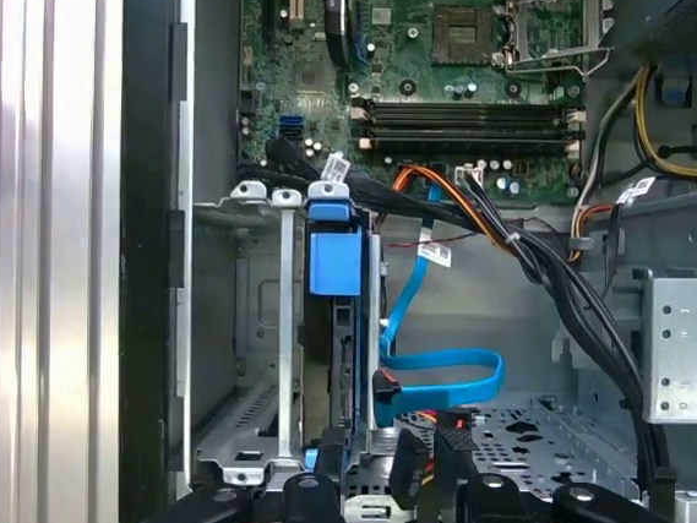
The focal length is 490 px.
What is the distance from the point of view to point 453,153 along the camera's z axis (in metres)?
0.340

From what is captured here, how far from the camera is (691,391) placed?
19.7cm

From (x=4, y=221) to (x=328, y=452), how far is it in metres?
0.364

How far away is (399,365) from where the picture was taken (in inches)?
10.07

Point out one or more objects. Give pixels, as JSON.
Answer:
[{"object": "bright blue cable", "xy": [447, 396]}]

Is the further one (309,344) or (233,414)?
(233,414)

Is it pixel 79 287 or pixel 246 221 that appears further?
pixel 79 287

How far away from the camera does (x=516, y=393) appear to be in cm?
36.0

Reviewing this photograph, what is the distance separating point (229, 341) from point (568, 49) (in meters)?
0.307

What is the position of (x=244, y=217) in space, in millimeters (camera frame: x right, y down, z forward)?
(-59, -25, 278)

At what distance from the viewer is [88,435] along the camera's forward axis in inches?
14.74

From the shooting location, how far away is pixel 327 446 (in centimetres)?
14.2

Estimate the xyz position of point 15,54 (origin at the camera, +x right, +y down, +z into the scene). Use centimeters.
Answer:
(-25.9, -16.1, 38.1)

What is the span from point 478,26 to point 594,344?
236mm

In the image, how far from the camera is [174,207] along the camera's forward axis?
0.199 metres

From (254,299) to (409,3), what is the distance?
24.4cm

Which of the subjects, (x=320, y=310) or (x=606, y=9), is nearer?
(x=320, y=310)

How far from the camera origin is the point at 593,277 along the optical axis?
296 mm
